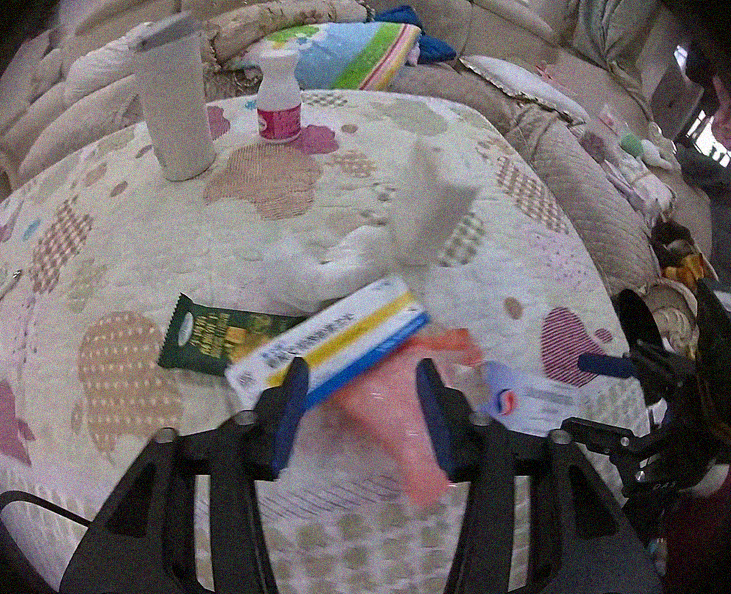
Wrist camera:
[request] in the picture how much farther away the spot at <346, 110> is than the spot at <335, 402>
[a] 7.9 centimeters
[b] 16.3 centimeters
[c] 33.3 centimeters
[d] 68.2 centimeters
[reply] b
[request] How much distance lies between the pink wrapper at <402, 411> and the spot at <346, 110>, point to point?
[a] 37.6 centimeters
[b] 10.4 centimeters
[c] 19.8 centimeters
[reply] a
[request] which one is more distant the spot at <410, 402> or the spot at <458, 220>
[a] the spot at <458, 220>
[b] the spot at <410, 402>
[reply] a
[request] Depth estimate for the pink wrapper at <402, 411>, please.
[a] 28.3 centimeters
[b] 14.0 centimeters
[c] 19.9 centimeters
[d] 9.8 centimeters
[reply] b
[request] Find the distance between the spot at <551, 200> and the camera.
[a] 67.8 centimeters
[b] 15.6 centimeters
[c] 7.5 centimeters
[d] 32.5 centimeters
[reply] d
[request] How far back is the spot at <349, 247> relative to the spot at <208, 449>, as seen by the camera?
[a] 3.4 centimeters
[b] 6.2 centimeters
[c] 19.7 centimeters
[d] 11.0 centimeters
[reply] d
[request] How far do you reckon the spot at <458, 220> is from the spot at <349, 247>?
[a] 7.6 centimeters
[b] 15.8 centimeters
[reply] a
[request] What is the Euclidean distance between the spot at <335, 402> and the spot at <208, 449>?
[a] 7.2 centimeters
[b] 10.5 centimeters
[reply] b
